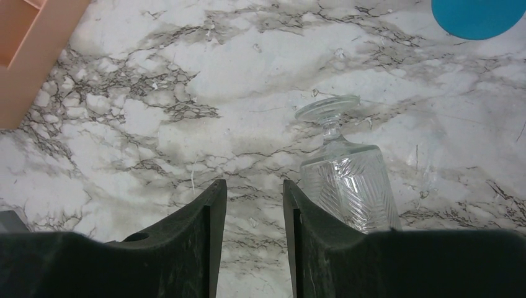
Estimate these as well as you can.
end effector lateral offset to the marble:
left by 8.7 centimeters
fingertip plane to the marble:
17.8 centimeters
